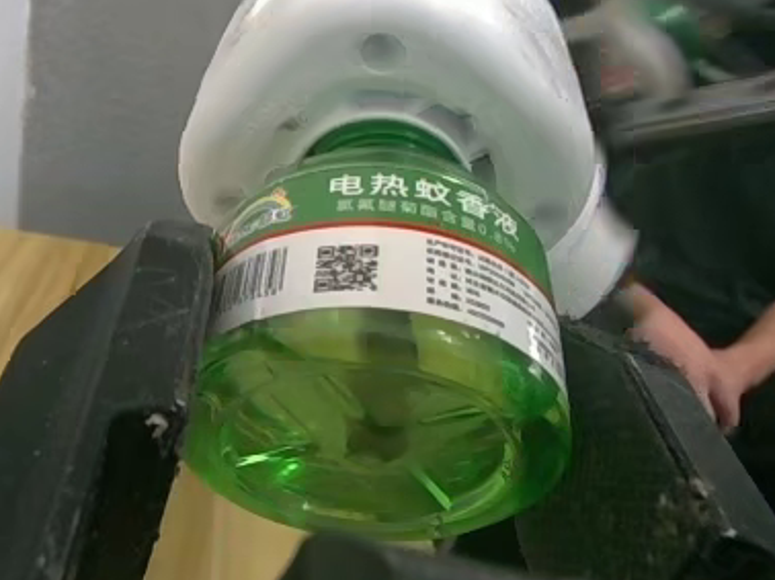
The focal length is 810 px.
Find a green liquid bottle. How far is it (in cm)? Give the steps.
Position in the image: (417, 404)
Endpoints: (213, 304), (560, 357)
Size in the image = √((560 − 213)² + (357 − 304)²) = 351 px
Actual size ≈ 3.4 cm
Depth = focal length × actual size ÷ size in the image = 810 × 3.4 ÷ 351 = 7.8 cm
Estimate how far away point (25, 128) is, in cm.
63.2
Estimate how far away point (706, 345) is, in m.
0.897
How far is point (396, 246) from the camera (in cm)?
7.6
